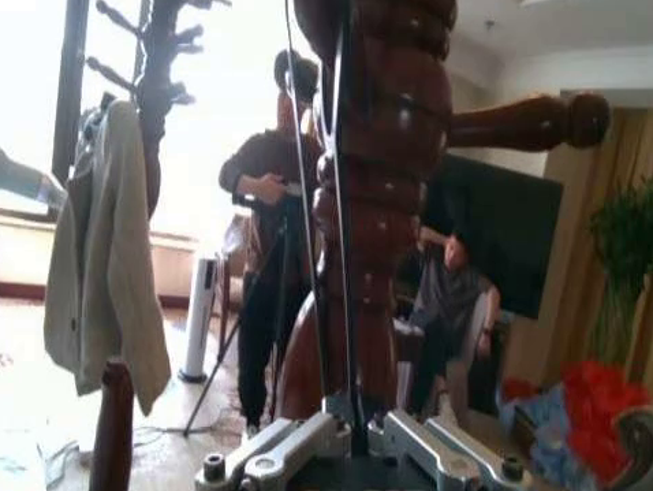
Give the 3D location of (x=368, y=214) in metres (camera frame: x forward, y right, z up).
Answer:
(0.293, 0.027, 0.015)

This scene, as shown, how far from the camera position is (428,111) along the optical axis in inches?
11.14

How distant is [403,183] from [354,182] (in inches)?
1.28

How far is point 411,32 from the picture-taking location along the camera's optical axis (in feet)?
0.922

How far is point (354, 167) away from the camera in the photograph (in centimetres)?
28.9

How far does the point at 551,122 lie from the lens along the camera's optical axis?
0.319 meters

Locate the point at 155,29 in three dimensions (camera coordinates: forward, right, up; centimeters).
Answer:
(102.2, -39.4, 37.1)

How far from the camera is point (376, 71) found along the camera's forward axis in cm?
27.9

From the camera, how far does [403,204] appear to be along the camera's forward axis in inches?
11.63

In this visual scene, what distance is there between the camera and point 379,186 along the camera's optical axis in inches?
11.42

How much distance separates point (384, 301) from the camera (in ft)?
1.001

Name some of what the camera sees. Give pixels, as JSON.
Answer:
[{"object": "thin black clothes hanger", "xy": [339, 197]}]

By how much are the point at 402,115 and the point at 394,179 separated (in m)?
0.031
